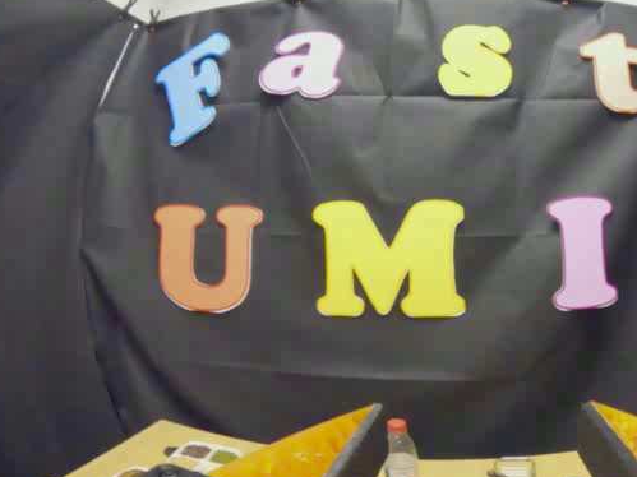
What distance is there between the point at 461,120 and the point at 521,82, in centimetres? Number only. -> 21.5
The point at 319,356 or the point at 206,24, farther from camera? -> point at 206,24
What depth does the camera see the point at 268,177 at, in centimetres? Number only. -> 107.6
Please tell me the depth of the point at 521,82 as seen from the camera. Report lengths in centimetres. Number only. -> 91.4
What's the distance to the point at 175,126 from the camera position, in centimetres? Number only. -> 117.7
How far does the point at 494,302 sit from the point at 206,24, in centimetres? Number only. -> 137.3
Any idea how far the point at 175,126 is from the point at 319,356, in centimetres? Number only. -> 85.6
